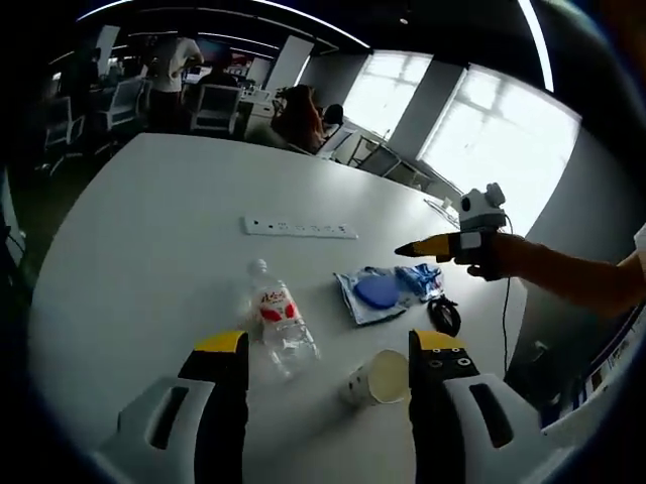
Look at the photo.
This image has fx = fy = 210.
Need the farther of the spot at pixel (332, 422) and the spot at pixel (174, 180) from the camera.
spot at pixel (174, 180)
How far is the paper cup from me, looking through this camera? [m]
0.203
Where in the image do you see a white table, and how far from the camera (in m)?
(151, 232), 0.290 meters
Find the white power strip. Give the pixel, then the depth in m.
(299, 229), 0.489 meters
